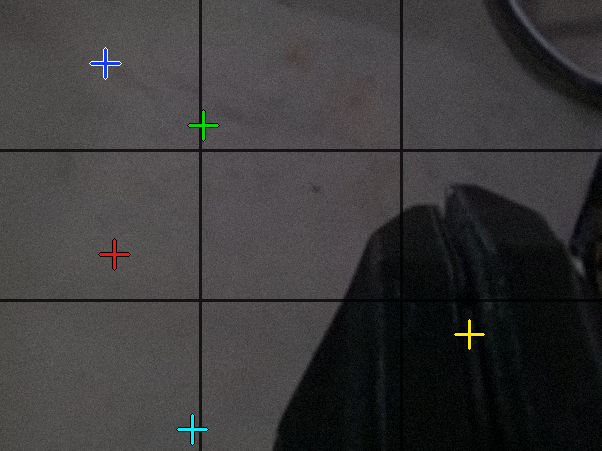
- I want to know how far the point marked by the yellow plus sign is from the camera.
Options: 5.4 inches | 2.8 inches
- 2.8 inches
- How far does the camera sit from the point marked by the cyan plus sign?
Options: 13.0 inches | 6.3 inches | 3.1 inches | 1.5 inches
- 6.3 inches
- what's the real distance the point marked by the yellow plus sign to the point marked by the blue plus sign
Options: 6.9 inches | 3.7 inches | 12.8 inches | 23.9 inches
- 6.9 inches
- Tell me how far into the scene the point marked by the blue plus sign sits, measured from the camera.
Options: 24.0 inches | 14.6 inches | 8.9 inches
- 8.9 inches
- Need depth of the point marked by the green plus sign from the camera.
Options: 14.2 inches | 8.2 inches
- 8.2 inches
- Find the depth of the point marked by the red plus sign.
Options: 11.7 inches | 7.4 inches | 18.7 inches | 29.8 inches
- 7.4 inches
